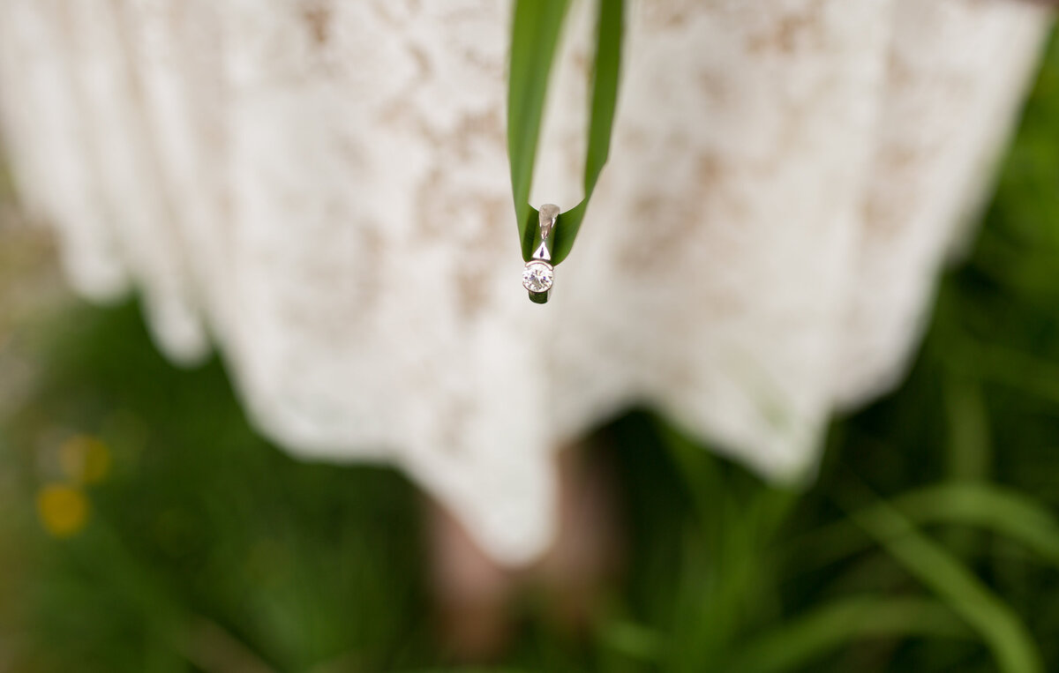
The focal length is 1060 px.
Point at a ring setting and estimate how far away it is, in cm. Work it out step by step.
Location: (541, 259)
Endpoints: (535, 302), (550, 203)
Apparent size = sqrt((550 - 535)**2 + (302 - 203)**2) = 100 px
True size ~ 2.0 cm
Distance = focal length * true size / apparent size = 1060 * 2.0 / 100 = 21.2 cm
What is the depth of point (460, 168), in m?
0.258
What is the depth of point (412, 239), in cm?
27.8
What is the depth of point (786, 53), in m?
0.269
